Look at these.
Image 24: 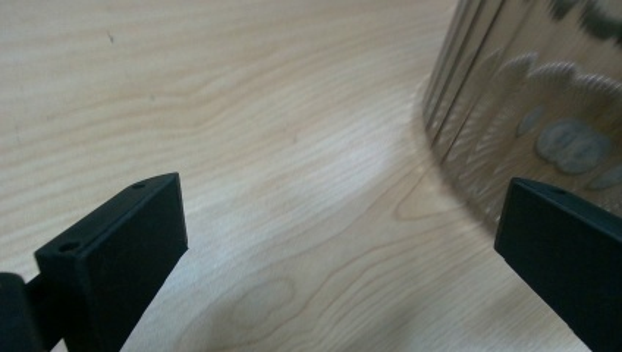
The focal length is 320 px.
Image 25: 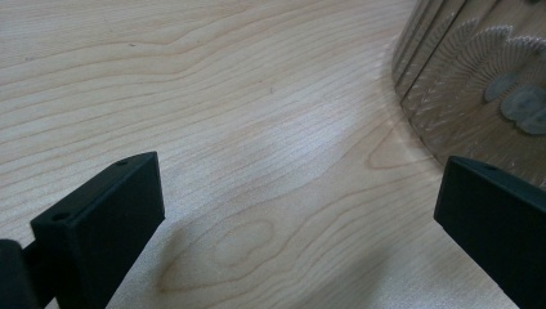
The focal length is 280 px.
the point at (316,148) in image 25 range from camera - 5.1 in
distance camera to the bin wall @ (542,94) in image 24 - 3.9 in
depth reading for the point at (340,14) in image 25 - 7.6 in
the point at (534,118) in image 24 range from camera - 4.1 in
